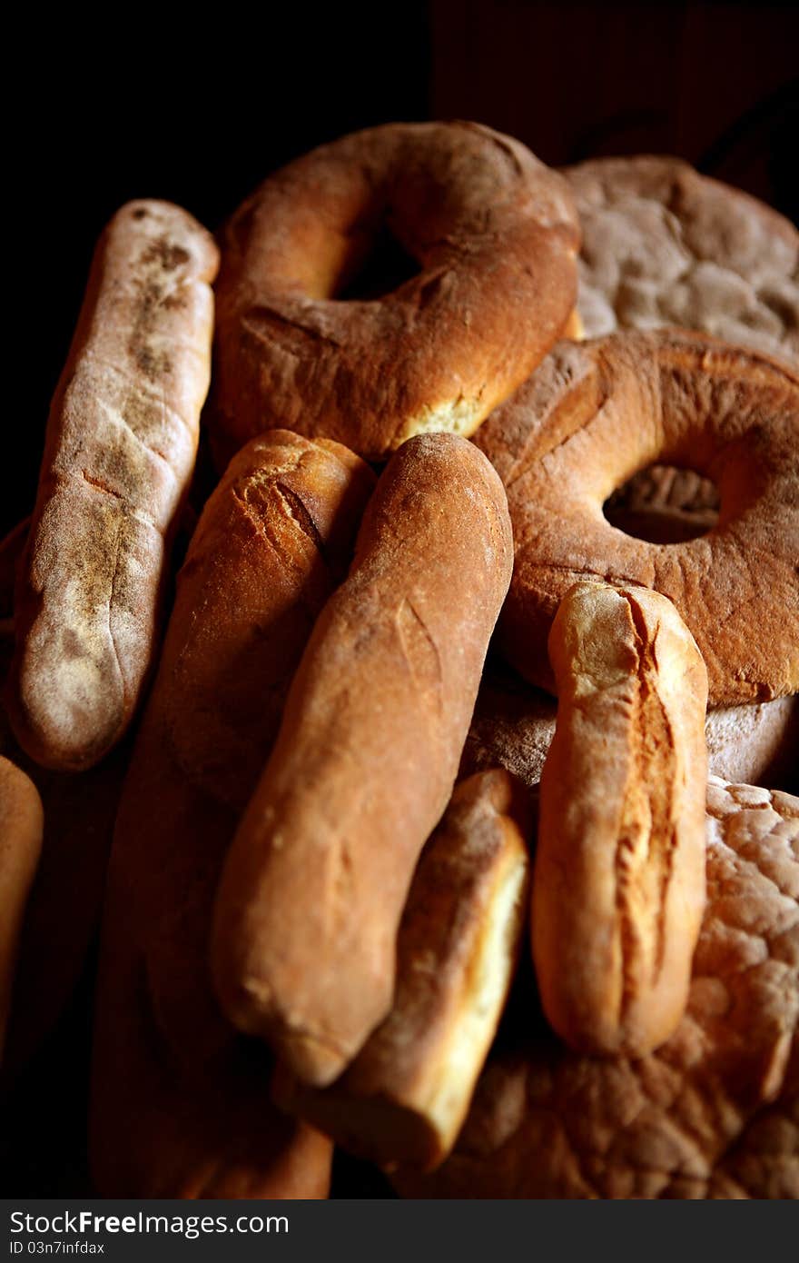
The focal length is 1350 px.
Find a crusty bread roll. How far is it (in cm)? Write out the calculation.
Position in the image: (192, 830)
Endpoints: (161, 1197), (268, 439)
Size in the image = sqrt((268 - 161)^2 + (1197 - 439)^2) = 766 px
Physical size: about 31.6 cm
Distance from the camera = focal length * physical size / size in the image = 1350 * 31.6 / 766 = 55.7 cm
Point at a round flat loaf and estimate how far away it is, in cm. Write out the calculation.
Position in the image: (685, 255)
Endpoints: (563, 172), (798, 308)
Size in the image = sqrt((798 - 563)^2 + (308 - 172)^2) = 272 px
Physical size: about 16.9 cm
Distance from the camera = focal length * physical size / size in the image = 1350 * 16.9 / 272 = 83.9 cm
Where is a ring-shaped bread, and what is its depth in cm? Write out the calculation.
Position in the image: (618, 441)
Endpoints: (558, 345), (788, 691)
Size in the image = sqrt((788 - 558)^2 + (691 - 345)^2) = 415 px
Physical size: about 21.2 cm
Distance from the camera = focal length * physical size / size in the image = 1350 * 21.2 / 415 = 69.0 cm
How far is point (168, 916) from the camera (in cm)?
53.9
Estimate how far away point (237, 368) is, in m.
0.70
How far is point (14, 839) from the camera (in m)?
0.57
